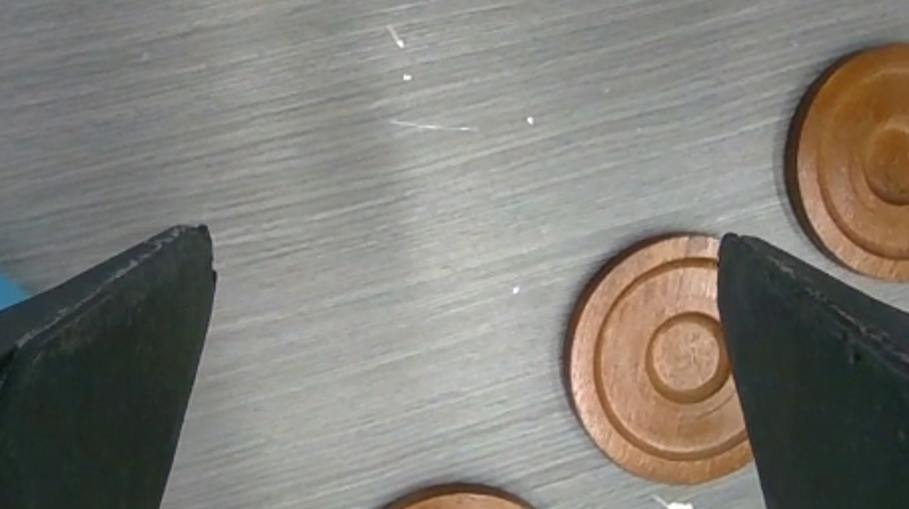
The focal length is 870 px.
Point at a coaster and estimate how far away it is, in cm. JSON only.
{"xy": [656, 406], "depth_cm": 37.6}
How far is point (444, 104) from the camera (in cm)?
36.7
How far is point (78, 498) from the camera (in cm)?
9.9
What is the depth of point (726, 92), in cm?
38.8
